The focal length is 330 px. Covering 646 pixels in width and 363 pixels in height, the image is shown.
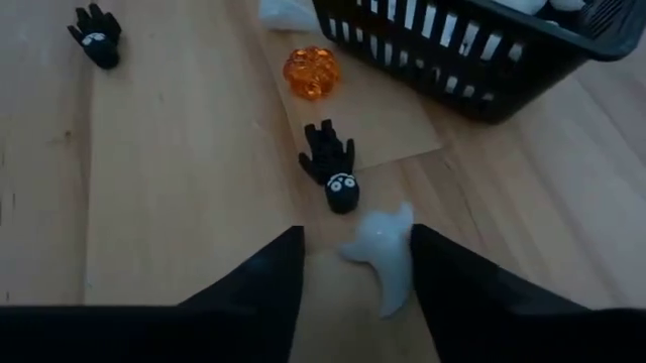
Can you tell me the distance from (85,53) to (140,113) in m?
0.047

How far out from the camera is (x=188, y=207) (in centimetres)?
11.2

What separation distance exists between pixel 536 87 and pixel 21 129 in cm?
18.5

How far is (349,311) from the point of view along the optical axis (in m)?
0.098

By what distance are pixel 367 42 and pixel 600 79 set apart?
0.100 m

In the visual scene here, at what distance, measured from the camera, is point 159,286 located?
3.94 inches

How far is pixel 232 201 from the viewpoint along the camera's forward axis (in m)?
0.114

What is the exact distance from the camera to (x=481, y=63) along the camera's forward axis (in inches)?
4.03

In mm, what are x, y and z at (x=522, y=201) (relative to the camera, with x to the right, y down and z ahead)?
(68, 7, 113)

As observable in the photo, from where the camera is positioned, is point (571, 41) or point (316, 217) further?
point (316, 217)

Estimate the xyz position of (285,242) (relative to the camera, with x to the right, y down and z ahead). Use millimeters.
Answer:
(-11, 17, 91)

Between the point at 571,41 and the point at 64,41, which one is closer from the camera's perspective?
the point at 571,41

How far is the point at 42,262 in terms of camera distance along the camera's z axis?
0.103m

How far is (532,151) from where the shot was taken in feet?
0.400

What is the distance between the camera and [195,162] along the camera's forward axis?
0.121m

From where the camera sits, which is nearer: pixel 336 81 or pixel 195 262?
pixel 195 262

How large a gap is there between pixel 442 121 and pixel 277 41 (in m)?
0.081

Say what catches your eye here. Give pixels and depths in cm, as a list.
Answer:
- black bat-like trinket (331, 165): 11.3 cm
- white ghost trinket (389, 256): 10.4 cm
- orange pumpkin trinket (310, 74): 13.2 cm
